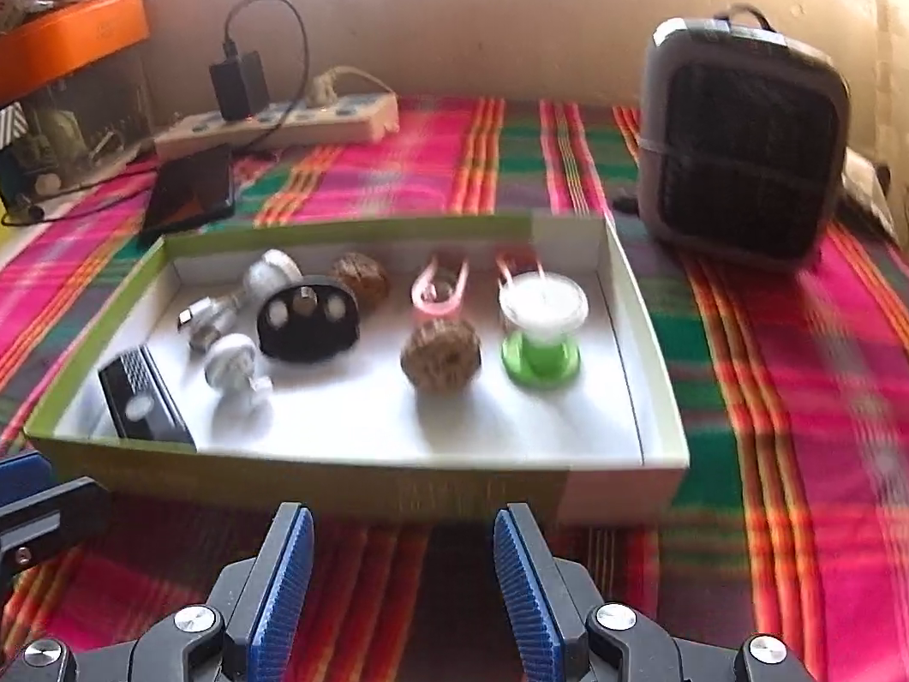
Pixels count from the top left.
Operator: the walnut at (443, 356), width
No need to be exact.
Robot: 3 centimetres.
